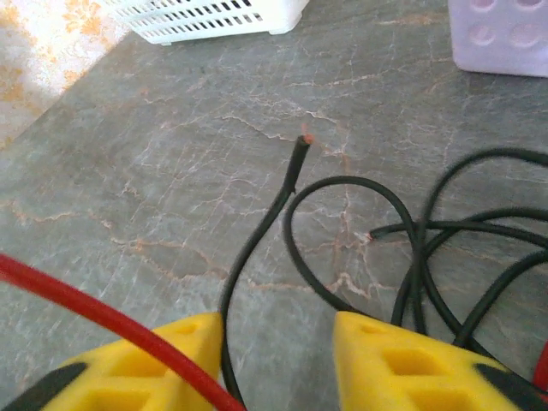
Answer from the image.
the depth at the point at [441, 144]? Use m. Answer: 0.14 m.
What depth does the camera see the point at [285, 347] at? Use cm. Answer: 12 cm.
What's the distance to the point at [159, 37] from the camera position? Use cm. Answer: 33 cm.
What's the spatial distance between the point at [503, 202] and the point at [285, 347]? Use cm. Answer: 9 cm.
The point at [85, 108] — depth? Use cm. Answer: 35 cm.
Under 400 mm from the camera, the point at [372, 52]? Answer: Yes.
